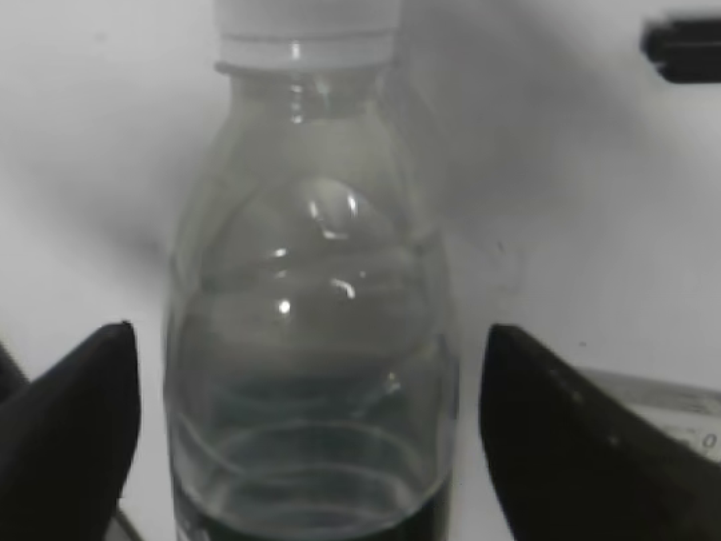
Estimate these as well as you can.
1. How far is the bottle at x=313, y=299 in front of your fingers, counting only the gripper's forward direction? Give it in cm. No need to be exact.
3 centimetres
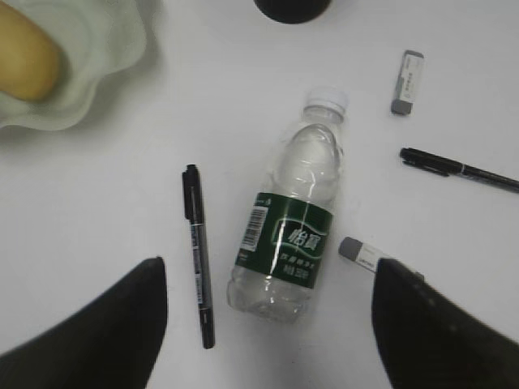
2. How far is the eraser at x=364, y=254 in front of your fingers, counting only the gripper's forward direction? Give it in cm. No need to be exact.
17 centimetres
